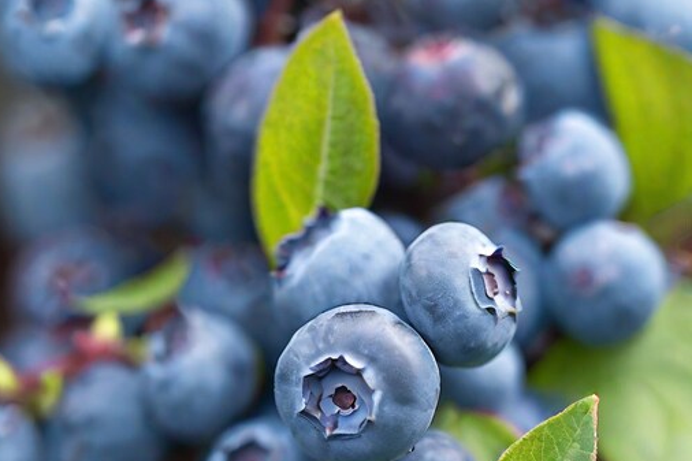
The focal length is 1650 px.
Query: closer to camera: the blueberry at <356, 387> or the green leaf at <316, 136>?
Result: blueberry
